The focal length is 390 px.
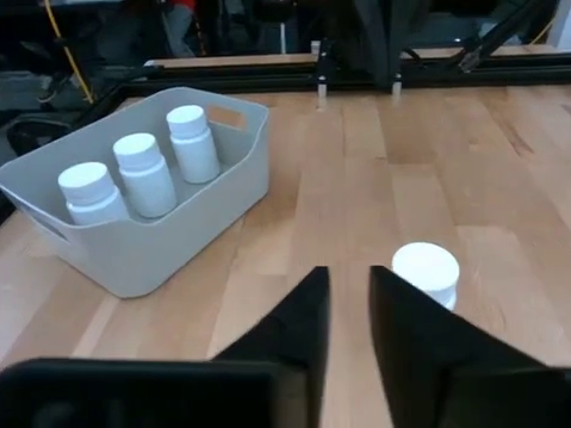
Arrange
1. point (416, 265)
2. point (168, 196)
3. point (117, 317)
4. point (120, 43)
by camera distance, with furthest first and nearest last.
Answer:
point (120, 43) > point (168, 196) > point (117, 317) > point (416, 265)

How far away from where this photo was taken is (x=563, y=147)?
0.408 metres

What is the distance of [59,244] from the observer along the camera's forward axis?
301 mm

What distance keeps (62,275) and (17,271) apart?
0.044m

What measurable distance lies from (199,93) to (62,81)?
2750mm

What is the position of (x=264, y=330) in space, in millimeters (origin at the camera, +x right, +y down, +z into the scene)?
(-4, 20, 67)

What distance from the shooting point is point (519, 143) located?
419mm

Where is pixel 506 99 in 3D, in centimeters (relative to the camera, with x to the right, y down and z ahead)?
(29.7, -15.4, 50.6)

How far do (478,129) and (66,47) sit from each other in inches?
72.83

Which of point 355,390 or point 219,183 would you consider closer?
point 355,390

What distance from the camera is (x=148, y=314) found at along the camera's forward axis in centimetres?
28.4

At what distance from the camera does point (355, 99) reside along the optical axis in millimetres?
542

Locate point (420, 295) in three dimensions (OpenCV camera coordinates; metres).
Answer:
(0.029, 0.018, 0.083)

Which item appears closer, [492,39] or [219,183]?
[219,183]

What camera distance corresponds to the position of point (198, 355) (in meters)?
0.254

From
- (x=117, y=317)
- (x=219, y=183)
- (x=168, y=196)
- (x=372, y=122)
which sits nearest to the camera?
(x=117, y=317)

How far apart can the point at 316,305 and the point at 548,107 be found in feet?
1.781

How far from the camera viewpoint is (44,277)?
32.1 centimetres

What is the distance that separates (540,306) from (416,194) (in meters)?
0.145

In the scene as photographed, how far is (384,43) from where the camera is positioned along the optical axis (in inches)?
9.59

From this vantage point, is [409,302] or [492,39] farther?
[492,39]

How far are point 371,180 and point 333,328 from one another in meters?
0.178

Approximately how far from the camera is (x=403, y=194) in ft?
1.202
